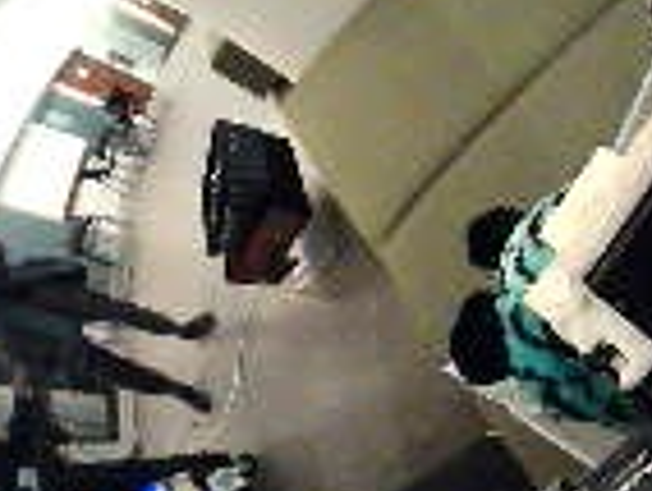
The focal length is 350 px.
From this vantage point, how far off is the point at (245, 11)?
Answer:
About 98.9 cm
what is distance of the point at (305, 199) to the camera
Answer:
About 110.4 cm
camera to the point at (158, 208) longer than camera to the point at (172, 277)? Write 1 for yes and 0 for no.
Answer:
1
